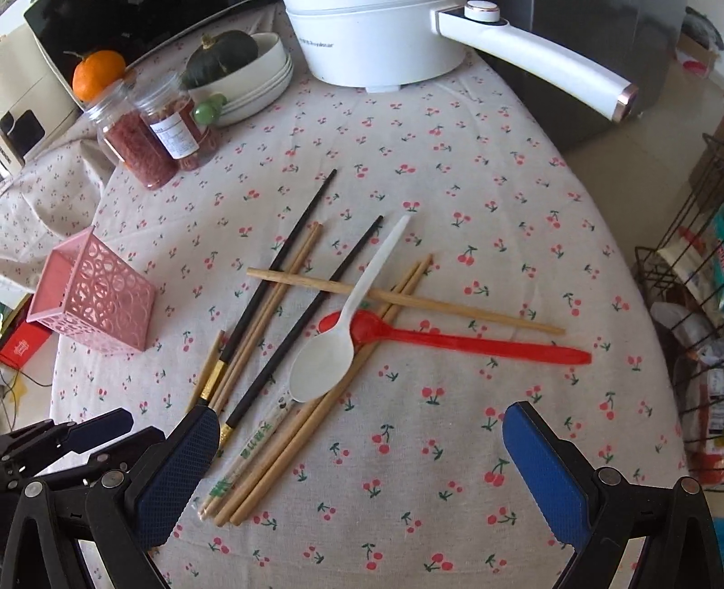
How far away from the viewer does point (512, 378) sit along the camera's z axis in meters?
0.198

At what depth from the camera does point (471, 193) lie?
26.6cm

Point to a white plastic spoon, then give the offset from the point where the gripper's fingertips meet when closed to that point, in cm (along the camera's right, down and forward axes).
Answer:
(324, 362), offset (-2.6, 0.0, 8.0)

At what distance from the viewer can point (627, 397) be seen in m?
0.169

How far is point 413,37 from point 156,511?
0.412 meters

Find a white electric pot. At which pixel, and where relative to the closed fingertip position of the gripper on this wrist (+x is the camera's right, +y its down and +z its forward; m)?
(375,41), offset (0.011, -0.316, 0.146)

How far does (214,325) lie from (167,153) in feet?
0.798

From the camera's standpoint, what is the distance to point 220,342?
0.808 feet

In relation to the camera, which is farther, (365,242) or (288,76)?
(288,76)

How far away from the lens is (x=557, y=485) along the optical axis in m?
0.069

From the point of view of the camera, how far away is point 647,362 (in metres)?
0.175

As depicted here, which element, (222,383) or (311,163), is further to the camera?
(311,163)

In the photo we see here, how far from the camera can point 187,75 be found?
314 millimetres

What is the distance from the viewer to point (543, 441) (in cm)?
8.2

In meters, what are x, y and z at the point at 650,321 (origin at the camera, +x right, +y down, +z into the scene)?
(0.223, 0.012, 0.189)

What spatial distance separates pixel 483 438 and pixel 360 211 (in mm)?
201

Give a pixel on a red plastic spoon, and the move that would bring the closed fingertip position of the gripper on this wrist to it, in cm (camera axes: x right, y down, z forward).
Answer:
(452,340), offset (5.7, -1.3, 8.5)

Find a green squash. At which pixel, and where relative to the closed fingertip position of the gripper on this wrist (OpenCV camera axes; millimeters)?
(222, 54), offset (-176, -347, 173)

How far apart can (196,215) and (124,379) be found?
18.2 centimetres

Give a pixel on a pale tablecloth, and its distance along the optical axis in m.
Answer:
(475,190), 0.266 m

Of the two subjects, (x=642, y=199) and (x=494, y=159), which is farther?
(x=642, y=199)

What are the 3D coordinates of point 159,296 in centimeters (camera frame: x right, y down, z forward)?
(-19.5, -0.8, 27.9)
